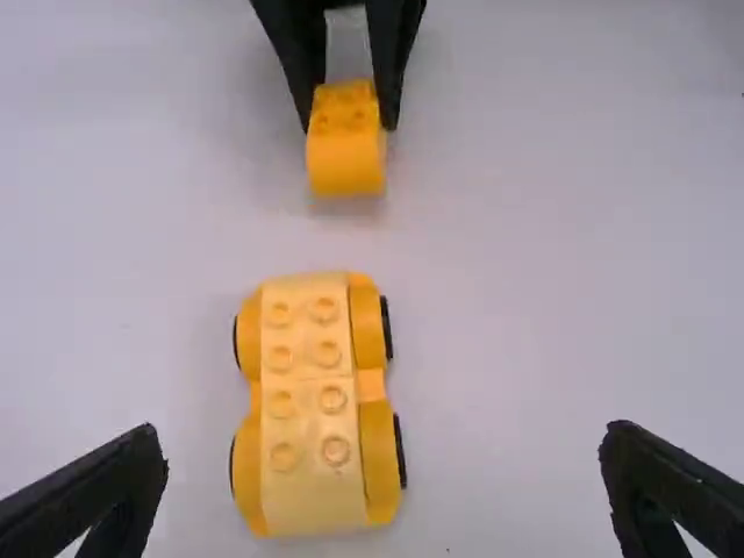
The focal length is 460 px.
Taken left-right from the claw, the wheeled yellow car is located 24 mm left.
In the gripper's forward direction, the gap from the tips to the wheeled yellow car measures 47 mm.
